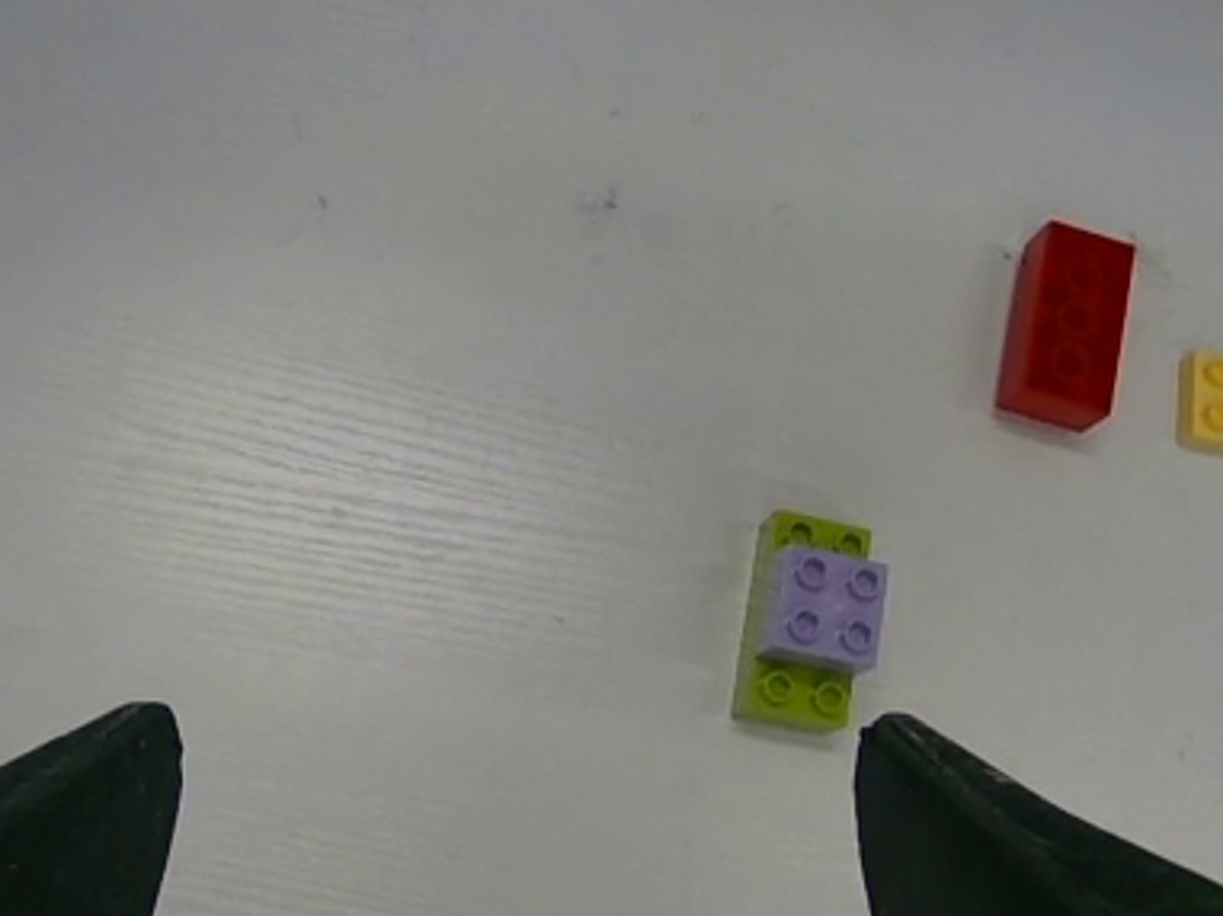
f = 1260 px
| breadth of the small lavender studded plastic brick @ (827, 613) (millimetres) | 33 |
| true distance the lime green brick @ (776, 693) to the small lavender studded plastic brick @ (827, 613) (millimetres) | 30 |
